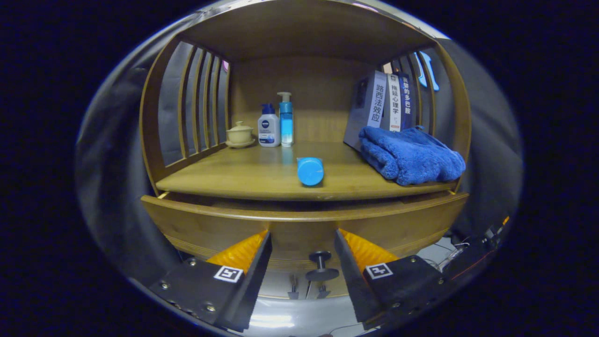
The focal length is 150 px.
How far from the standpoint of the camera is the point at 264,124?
398mm

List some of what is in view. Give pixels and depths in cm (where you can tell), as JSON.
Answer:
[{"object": "blue pump bottle", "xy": [286, 119], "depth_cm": 40.4}, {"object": "white pump bottle", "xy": [268, 126], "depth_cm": 39.7}, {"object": "folded blue towel", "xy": [412, 157], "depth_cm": 16.5}, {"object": "countertop", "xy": [262, 180], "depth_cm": 19.9}, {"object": "drawer", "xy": [201, 220]}, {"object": "small lidded cup", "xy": [239, 135], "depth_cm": 39.0}]

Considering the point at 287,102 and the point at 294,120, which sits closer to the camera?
the point at 287,102

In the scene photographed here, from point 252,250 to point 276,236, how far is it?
0.115ft

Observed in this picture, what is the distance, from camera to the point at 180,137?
233 millimetres

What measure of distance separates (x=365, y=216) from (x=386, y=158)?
0.372 ft

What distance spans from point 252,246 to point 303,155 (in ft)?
0.828

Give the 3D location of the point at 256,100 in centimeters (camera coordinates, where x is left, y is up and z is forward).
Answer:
(15.5, 28.0, 43.6)

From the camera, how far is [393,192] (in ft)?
0.560

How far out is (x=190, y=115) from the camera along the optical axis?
0.852ft

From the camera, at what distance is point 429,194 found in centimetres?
17.7

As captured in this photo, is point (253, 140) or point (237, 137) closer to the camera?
point (237, 137)

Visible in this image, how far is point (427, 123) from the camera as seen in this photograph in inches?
9.65

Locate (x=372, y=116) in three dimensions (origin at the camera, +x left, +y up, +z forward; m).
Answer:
(-0.164, 0.159, 0.314)

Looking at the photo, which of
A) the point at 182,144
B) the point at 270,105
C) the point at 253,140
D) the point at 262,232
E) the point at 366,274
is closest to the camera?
the point at 366,274

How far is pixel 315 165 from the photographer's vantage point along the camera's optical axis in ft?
0.570

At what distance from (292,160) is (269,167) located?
0.056m

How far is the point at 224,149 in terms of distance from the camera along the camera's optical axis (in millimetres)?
404
